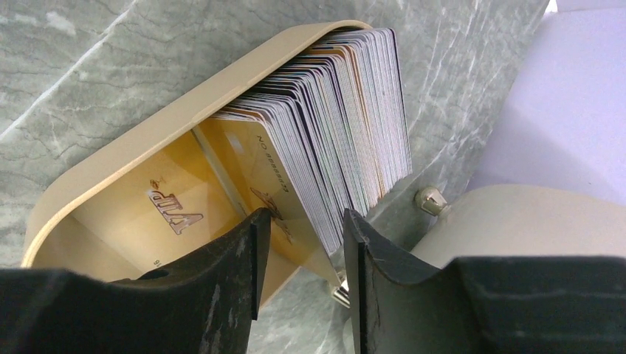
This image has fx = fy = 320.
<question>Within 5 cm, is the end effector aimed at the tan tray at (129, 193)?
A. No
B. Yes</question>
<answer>A</answer>
